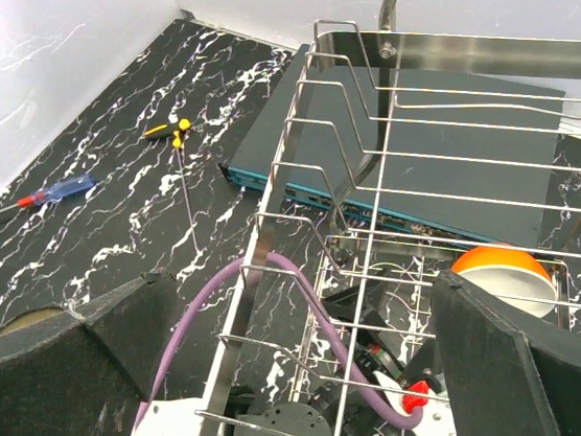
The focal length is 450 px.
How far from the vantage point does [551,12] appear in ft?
1.923

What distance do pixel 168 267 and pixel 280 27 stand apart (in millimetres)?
503

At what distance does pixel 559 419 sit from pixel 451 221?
1.781 ft

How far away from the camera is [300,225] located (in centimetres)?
66.8

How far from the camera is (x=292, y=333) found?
1.921 ft

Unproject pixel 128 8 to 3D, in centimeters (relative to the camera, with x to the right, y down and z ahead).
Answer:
(-30.7, -39.7, 88.5)

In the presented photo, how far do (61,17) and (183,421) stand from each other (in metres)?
0.723

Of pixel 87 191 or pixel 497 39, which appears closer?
pixel 497 39

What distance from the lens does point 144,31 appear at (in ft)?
3.067

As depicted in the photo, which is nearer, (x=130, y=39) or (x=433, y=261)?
(x=433, y=261)

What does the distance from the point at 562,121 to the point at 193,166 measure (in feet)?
1.945

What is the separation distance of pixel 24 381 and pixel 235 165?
24.50 inches

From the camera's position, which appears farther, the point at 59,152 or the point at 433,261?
the point at 59,152

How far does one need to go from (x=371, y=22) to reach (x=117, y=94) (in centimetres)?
48.7

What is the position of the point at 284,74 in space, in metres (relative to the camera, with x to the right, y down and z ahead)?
(-0.009, -0.243, 0.775)

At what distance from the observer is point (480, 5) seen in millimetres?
632

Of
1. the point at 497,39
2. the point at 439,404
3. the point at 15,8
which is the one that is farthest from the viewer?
the point at 15,8

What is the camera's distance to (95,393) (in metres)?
0.100

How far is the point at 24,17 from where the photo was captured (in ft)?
2.400

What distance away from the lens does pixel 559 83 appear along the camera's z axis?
25.72 inches

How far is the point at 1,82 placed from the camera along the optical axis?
2.421 ft

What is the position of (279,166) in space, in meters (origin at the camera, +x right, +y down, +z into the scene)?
(-0.006, -0.028, 0.254)

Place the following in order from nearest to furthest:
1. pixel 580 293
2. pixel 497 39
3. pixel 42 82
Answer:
pixel 497 39 → pixel 580 293 → pixel 42 82
